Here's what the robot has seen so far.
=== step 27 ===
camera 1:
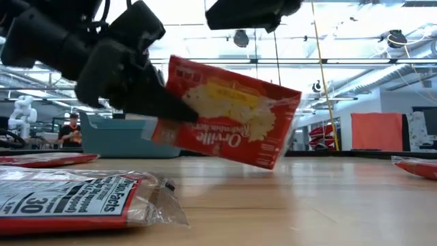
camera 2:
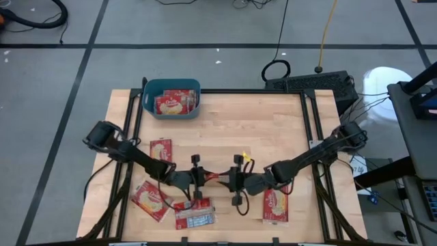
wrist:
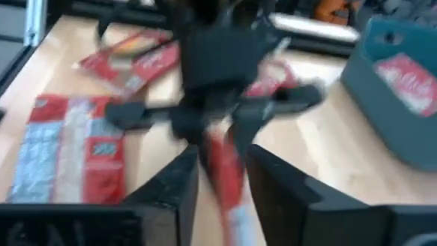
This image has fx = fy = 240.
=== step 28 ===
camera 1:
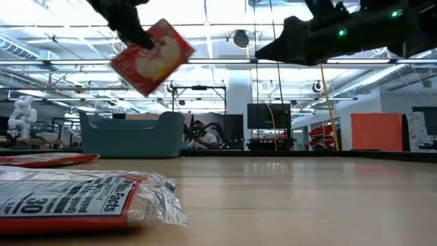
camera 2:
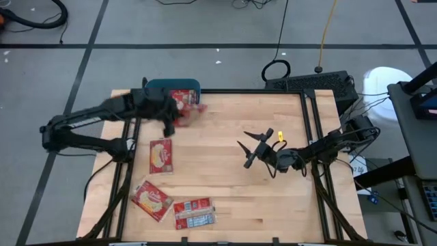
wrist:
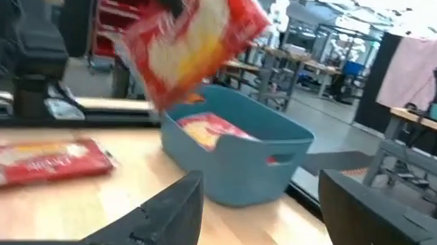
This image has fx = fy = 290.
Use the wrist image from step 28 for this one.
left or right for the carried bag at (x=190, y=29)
That's left.

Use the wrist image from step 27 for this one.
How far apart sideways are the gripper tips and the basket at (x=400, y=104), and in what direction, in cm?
Estimate: 28.4 centimetres right.

